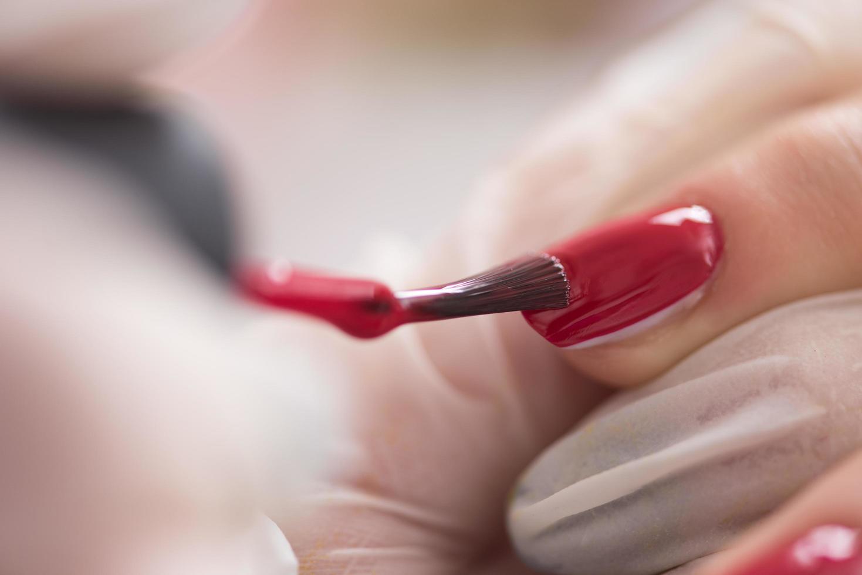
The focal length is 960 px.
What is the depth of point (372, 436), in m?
0.076
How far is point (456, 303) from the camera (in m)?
0.064
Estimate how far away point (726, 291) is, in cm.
6.7
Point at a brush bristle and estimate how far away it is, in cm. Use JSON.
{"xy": [497, 290], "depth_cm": 6.4}
